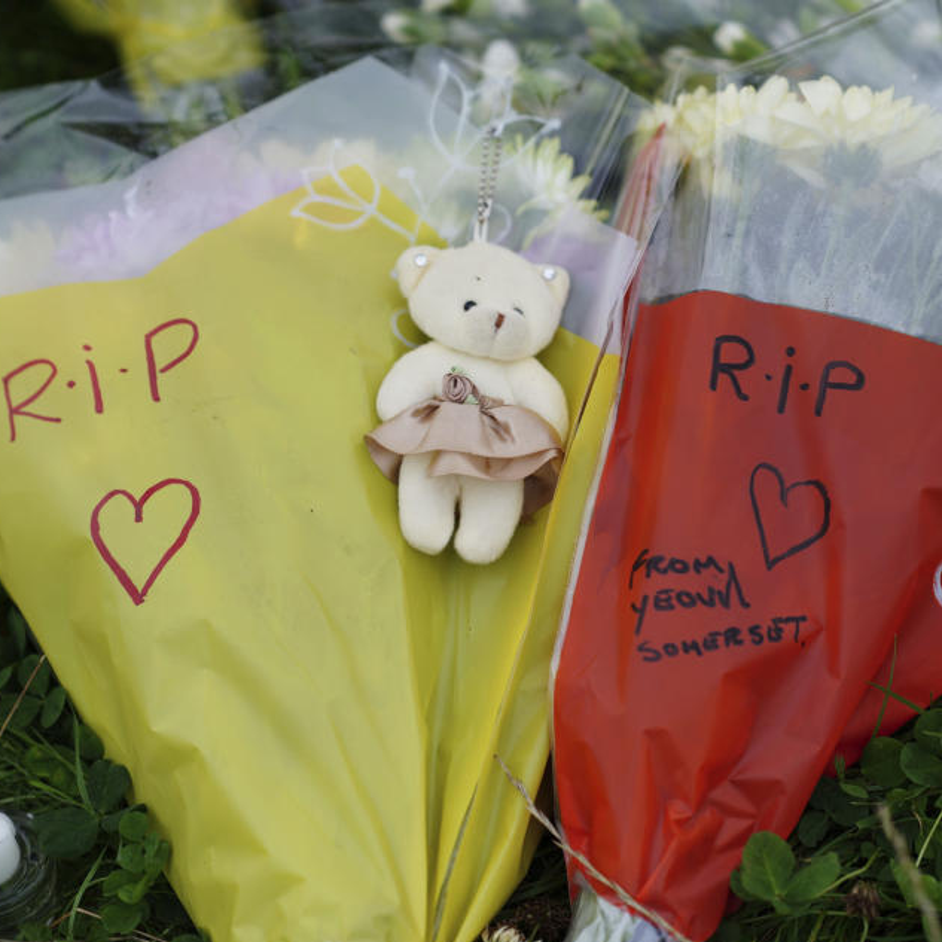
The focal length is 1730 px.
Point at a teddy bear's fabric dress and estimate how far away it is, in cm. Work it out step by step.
Location: (473, 441)
Edges: (383, 423), (563, 457)
Span in pixels = √((563 − 383)² + (457 − 423)²) = 183 px
True span ≈ 6.9 cm
Depth = focal length × true span / span in pixels = 1730 × 6.9 / 183 = 65.2 cm
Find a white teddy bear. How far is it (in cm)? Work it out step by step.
Location: (473, 399)
Edges: (462, 557), (485, 244)
Span in pixels = √((485 − 462)² + (557 − 244)²) = 314 px
True span ≈ 12.1 cm
Depth = focal length × true span / span in pixels = 1730 × 12.1 / 314 = 66.7 cm
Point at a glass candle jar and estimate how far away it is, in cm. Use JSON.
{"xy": [17, 887], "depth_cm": 63.8}
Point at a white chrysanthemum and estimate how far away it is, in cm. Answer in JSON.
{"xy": [854, 130], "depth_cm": 66.8}
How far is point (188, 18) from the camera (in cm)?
81.6
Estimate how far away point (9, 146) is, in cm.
77.5
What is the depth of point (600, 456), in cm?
66.4
